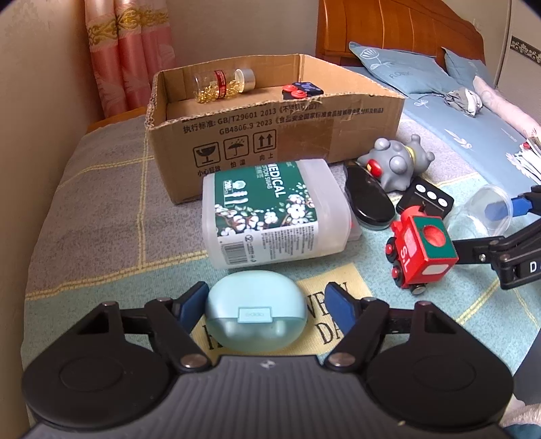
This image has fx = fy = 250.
1. How far back from the lens is the plaid blanket at (x=101, y=189) (centimetres)? Leave out the unit.
22.3
2. distance from the white cotton swab container at (x=274, y=213) to the plaid blanket at (x=101, y=189) (centimetres)? Leave out the unit.
20.3
3. what depth is the pale blue earbud case at (x=256, y=316) at
Measure in centimetres. Leave out the unit.
12.2
